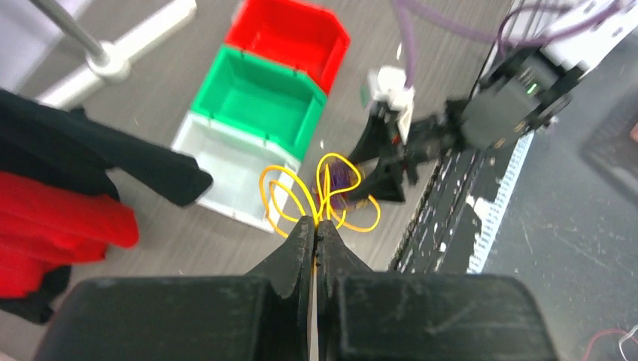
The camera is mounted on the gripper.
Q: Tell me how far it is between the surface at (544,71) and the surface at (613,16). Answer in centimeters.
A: Taking depth into account, the surface at (544,71) and the surface at (613,16) are 6.4 centimeters apart.
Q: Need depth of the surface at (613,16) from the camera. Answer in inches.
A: Relative to the camera, the surface at (613,16) sits at a depth of 11.6 inches.
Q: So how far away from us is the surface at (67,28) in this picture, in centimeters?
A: The range from the camera to the surface at (67,28) is 44.9 centimeters.
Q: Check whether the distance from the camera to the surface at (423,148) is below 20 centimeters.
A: No
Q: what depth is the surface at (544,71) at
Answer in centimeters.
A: The estimated depth of the surface at (544,71) from the camera is 33.2 centimeters.
